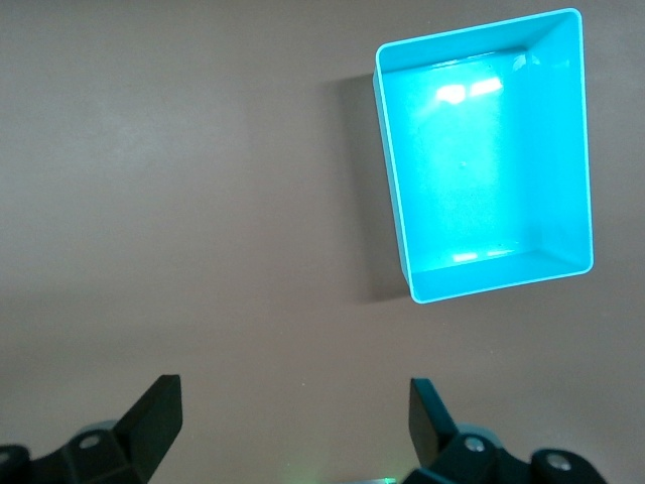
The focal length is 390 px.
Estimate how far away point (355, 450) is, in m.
0.671
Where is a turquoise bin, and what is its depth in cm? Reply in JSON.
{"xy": [482, 113], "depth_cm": 56.6}
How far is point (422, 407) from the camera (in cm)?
12.8
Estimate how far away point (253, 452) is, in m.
0.669
